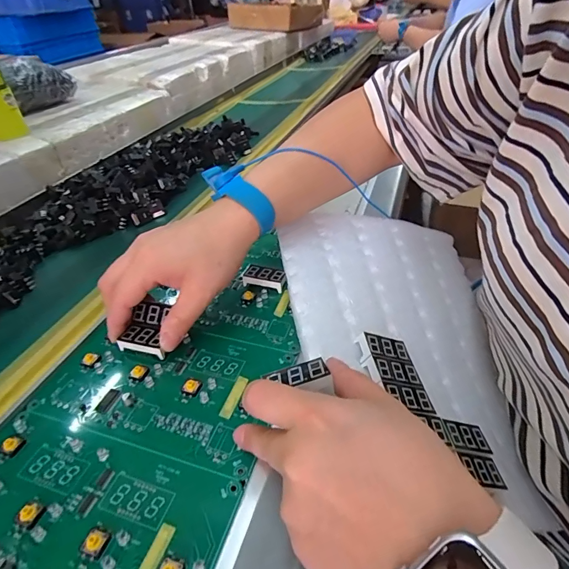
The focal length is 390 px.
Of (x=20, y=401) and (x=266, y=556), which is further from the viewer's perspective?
(x=20, y=401)

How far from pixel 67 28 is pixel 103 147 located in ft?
6.10

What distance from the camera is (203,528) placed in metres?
0.21

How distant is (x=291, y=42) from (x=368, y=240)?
130.8 centimetres

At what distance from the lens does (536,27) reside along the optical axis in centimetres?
22.7

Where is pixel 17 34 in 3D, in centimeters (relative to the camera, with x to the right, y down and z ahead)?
(-120.2, -112.7, 175.4)

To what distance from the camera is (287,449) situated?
0.17 m

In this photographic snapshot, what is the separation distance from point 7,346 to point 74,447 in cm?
11.6

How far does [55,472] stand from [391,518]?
0.20 meters

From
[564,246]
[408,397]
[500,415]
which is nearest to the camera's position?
[564,246]

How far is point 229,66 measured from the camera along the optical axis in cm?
99.5

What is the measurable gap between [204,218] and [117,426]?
15.7 centimetres

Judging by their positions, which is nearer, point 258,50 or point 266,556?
point 266,556

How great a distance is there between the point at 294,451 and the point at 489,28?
295 mm

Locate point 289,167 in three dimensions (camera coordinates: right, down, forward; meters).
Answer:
(0.004, -0.097, 0.321)

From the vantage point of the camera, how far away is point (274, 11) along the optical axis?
1306mm

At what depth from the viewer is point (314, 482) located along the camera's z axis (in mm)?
159

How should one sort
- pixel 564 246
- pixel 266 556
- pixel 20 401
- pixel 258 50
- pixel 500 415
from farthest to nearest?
pixel 258 50 > pixel 500 415 > pixel 20 401 > pixel 564 246 > pixel 266 556

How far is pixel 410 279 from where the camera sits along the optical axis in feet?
1.15

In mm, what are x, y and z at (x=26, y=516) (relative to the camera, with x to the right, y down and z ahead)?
(-141, 127, 212)

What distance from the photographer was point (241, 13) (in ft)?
4.22

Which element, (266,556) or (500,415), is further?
(500,415)

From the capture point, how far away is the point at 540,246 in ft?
0.74
